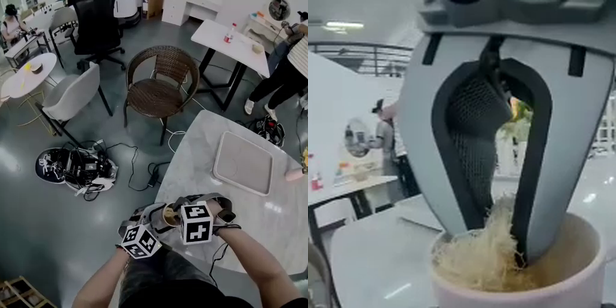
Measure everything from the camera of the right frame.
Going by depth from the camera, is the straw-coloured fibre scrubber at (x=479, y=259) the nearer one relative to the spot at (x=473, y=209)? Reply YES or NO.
YES.
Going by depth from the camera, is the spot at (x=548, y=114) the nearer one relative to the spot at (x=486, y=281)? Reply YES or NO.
NO.
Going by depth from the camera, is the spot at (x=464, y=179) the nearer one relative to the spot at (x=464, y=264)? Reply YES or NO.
NO.
